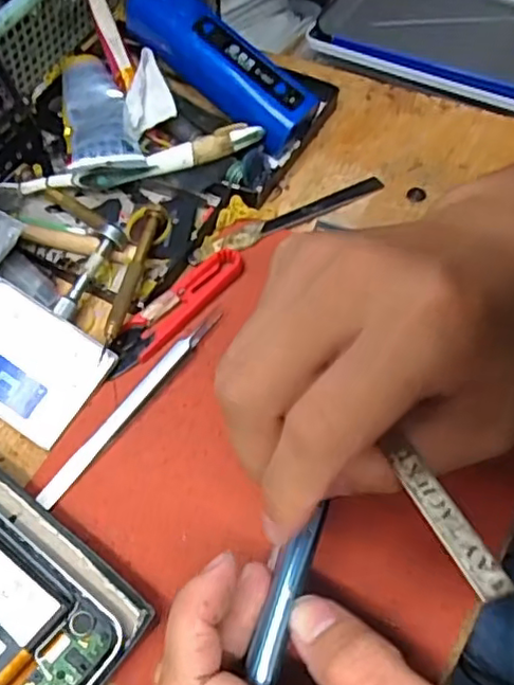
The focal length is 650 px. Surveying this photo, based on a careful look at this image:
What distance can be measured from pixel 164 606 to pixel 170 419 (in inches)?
3.66

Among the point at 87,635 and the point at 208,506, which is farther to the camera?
the point at 208,506

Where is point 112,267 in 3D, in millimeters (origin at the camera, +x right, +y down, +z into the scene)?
(-86, -43, 380)

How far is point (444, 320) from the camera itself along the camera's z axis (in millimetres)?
181

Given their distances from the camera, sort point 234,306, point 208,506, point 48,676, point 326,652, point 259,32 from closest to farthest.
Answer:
point 326,652 → point 48,676 → point 208,506 → point 234,306 → point 259,32

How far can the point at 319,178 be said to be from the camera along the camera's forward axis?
1.392ft

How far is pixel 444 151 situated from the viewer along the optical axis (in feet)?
1.412

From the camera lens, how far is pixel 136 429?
324 mm

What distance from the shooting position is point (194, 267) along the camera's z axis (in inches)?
14.72

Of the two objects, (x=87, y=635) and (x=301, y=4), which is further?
(x=301, y=4)

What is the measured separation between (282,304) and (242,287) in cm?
17.0

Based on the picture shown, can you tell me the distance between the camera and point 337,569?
287mm

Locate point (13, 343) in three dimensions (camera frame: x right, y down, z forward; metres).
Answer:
(-0.131, 0.001, 0.334)

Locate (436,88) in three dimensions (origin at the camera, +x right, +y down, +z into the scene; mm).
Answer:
(115, -166, 474)

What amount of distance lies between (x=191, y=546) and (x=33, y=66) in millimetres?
349

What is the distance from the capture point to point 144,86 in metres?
0.406

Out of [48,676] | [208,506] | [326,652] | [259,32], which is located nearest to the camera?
[326,652]

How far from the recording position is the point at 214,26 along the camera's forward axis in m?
0.406

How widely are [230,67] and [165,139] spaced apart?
5.8cm

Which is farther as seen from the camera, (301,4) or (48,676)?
(301,4)

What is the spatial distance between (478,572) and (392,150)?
0.317m

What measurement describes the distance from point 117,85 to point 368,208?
7.03 inches

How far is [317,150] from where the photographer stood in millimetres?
437
